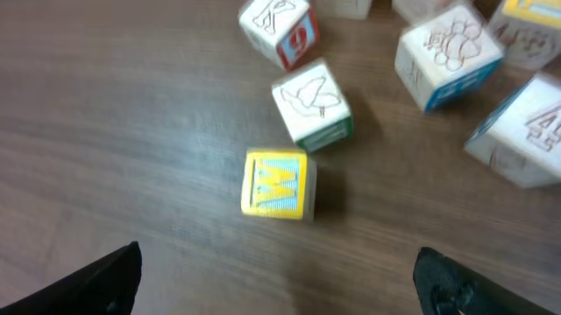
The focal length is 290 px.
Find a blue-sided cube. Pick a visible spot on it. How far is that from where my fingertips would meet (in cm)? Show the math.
Where the fingertips would meet: at (277, 260), depth: about 9.5 cm
Blue-sided cube: at (447, 53), depth: about 12.2 cm
Ahead = object depth - fingertip depth = 12.2 - 9.5 = 2.7 cm
Right of the fingertips: about 7.4 cm
Down from the fingertips: about -7.9 cm
Straight-line distance = sqrt(ahead^2 + right^2 + down^2) = sqrt(2.7^2 + 7.4^2 + (-7.9)^2) = 11.2 cm
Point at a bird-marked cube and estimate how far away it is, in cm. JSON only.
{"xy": [313, 103], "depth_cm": 13.5}
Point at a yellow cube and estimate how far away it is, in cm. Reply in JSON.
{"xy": [280, 182], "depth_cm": 13.1}
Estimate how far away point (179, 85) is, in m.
0.197
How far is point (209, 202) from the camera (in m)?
0.172
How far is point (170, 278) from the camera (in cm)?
16.8
